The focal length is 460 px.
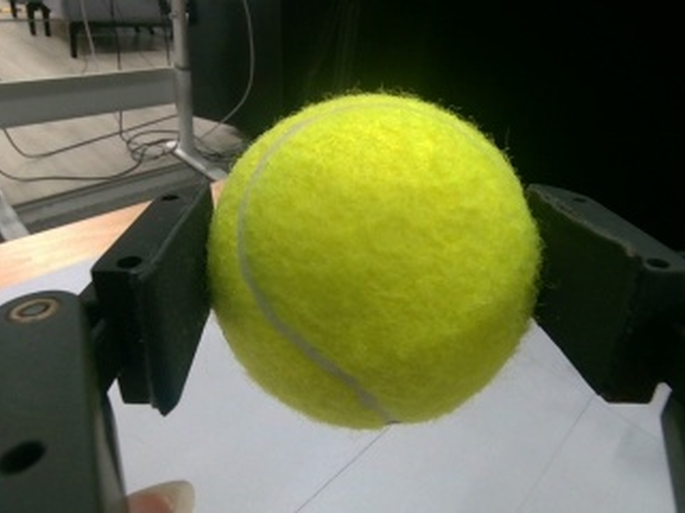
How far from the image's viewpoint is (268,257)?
85mm

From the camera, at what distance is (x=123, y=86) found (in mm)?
1733

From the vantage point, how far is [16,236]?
1.414m

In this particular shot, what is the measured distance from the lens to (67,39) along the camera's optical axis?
11.434 feet

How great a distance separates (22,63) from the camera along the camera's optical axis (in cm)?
286.4

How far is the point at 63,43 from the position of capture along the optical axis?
11.167 feet

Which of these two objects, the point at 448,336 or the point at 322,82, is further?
the point at 322,82

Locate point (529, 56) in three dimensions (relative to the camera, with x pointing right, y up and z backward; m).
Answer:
(0.429, 0.459, -1.061)

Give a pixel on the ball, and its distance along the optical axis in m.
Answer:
(373,257), 0.081 m

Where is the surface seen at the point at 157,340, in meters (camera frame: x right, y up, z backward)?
(-0.032, -0.014, -0.078)

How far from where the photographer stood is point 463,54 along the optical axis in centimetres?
126.7

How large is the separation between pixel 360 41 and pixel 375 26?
0.070 m

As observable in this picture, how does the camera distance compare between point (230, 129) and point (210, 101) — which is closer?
point (210, 101)

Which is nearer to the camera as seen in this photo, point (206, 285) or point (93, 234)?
point (206, 285)

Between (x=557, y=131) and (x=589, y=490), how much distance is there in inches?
36.72

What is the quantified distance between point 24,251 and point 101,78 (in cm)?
147.4

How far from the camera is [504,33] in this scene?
111.1 cm

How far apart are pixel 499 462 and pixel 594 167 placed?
891 millimetres
